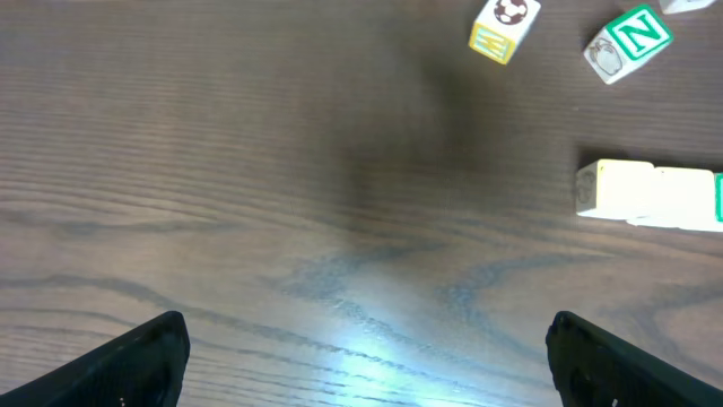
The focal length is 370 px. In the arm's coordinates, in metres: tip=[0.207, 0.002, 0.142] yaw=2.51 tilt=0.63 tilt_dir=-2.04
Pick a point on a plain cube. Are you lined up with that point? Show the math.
Plain cube: at (613, 190)
Where the gripper would land if lowered straight down: (387, 293)
Error right in the picture ~ 0.130 m
Error up in the picture ~ 0.061 m
Picture right, in the arm's axes = (cos(yaw), sin(yaw)) = (cos(2.51), sin(2.51)) = (-0.807, 0.590)
Picture up, in the arm's axes = (-sin(yaw), cos(yaw)) = (-0.590, -0.807)
Move = error right * picture right + error up * picture up = 0.130 * (-0.807, 0.590) + 0.061 * (-0.590, -0.807) = (-0.141, 0.027) m
Target = tip + move = (0.207, 0.002) + (-0.141, 0.027) = (0.066, 0.029) m
Distance to move = sqrt((-0.141)**2 + 0.027**2) = 0.144 m
Lined up (within 0.02 m)? 0.144 >= 0.02, so no
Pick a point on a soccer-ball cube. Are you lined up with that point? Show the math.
Soccer-ball cube: at (511, 18)
Where the gripper would land if lowered straight down: (387, 293)
Error right in the picture ~ 0.079 m
Error up in the picture ~ 0.172 m
Picture right, in the arm's axes = (cos(yaw), sin(yaw)) = (cos(2.51), sin(2.51)) = (-0.807, 0.590)
Picture up, in the arm's axes = (-sin(yaw), cos(yaw)) = (-0.590, -0.807)
Move = error right * picture right + error up * picture up = 0.079 * (-0.807, 0.590) + 0.172 * (-0.590, -0.807) = (-0.165, -0.092) m
Target = tip + move = (0.207, 0.002) + (-0.165, -0.092) = (0.042, -0.090) m
Distance to move = sqrt((-0.165)**2 + (-0.092)**2) = 0.189 m
Lined up (within 0.02 m)? 0.189 >= 0.02, so no
